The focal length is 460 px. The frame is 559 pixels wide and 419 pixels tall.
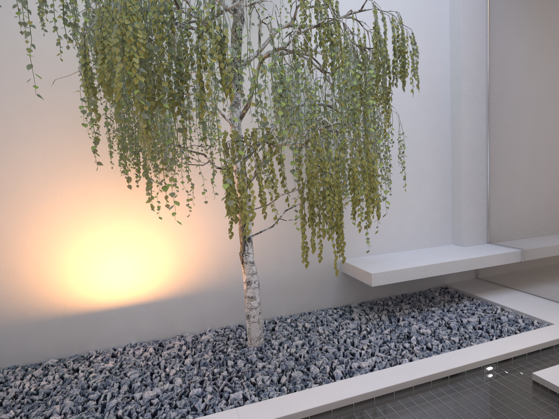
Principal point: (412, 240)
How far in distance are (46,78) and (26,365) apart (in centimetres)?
188

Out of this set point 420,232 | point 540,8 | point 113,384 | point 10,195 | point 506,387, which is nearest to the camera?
point 506,387

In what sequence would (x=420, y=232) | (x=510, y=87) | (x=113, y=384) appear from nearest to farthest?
(x=113, y=384), (x=510, y=87), (x=420, y=232)

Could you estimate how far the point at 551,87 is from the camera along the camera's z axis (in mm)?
3611

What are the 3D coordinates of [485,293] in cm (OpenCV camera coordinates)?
(71, 48, 416)

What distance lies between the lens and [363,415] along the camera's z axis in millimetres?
2257

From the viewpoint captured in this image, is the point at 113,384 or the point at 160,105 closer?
the point at 160,105

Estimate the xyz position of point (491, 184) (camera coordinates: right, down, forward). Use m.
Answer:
(0.78, -0.54, 4.39)

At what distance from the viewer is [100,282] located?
3.21m

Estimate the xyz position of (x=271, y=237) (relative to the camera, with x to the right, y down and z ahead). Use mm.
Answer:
(-1117, -24, 3721)

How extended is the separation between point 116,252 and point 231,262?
77cm

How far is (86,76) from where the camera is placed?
2.21m

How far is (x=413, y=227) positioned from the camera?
4326mm

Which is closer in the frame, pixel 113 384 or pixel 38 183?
pixel 113 384

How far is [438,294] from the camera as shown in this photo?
14.1ft

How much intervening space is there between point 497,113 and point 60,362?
3.88 m

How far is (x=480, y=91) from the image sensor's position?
14.0 feet

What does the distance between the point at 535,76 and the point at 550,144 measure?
586 millimetres

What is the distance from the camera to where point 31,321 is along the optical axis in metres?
3.06

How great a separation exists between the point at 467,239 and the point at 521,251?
0.55 meters

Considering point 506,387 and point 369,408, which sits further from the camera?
point 506,387

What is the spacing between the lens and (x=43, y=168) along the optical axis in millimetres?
2989

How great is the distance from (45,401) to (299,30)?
246cm
